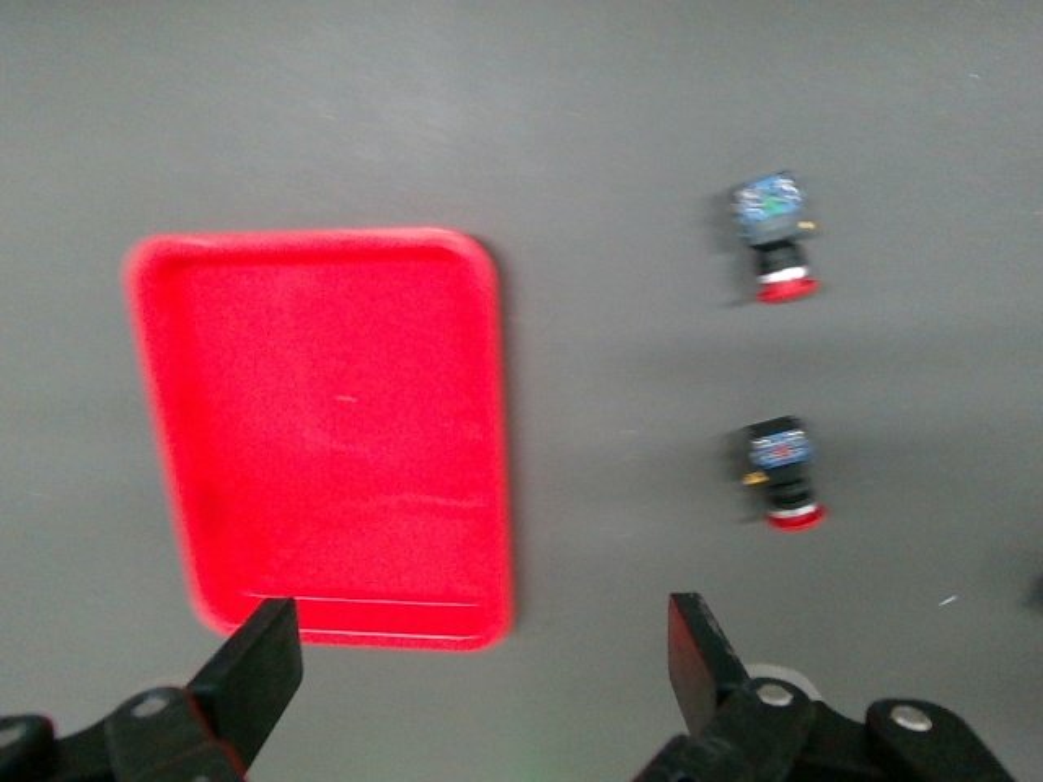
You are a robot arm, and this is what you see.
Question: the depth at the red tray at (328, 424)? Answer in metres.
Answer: 0.489

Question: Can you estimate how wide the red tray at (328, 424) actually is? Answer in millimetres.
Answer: 274

